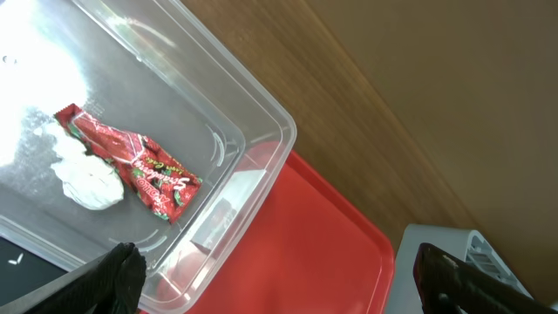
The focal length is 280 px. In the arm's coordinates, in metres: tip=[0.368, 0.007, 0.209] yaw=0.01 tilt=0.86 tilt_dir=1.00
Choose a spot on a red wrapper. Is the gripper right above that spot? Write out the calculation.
Red wrapper: at (166, 186)
Spot straight below the gripper: (156, 234)
Gap right in the picture ≈ 0.002 m
Gap up in the picture ≈ 0.046 m
Picture right, in the arm's axes = (cos(yaw), sin(yaw)) = (cos(0.01), sin(0.01)) = (1.000, 0.010)
Picture up, in the arm's axes = (-sin(yaw), cos(yaw)) = (-0.010, 1.000)
Move = gap right · picture right + gap up · picture up = 0.002 · (1.000, 0.010) + 0.046 · (-0.010, 1.000) = (0.002, 0.046) m
Target = tip + move = (0.368, 0.007) + (0.002, 0.046) = (0.370, 0.053) m
Distance to move = √(0.002² + 0.046²) = 0.046 m
Lined up (within 0.02 m)? 0.046 ≥ 0.02, so no
